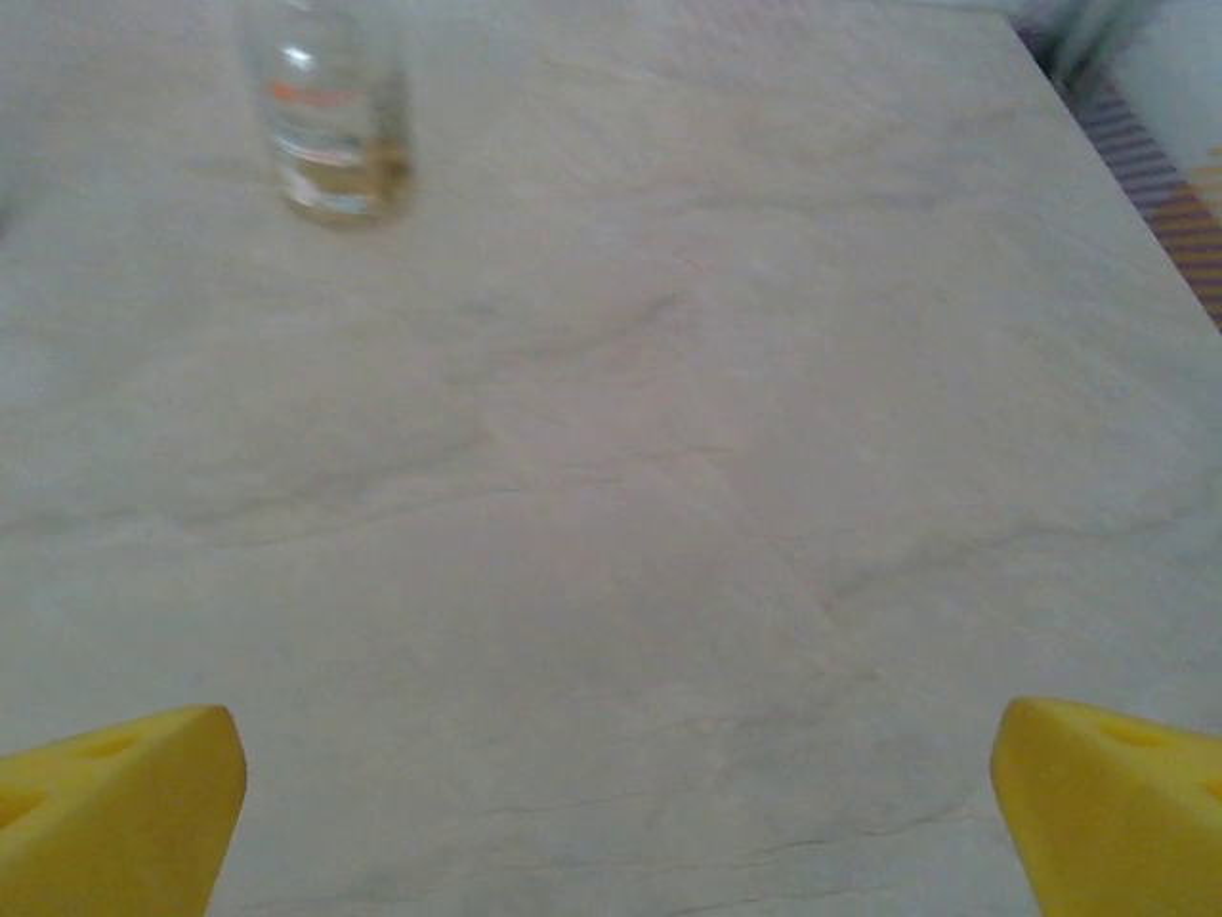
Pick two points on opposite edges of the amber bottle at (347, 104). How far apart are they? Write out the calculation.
Actual size ≈ 4.9 cm
Edge pixels: (261, 116), (408, 96)
Size in the image = √((408 - 261)² + (116 - 96)²) = 148 px
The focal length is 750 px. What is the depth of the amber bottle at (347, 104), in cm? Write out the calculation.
Distance from the camera = focal length × actual size / size in the image = 750 × 4.9 / 148 = 24.8 cm
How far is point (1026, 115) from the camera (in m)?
0.39
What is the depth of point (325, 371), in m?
0.24
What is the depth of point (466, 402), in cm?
24.6
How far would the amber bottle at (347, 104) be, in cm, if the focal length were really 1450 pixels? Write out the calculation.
Distance from the camera = focal length × actual size / size in the image = 1450 × 4.9 / 148 = 48.0 cm
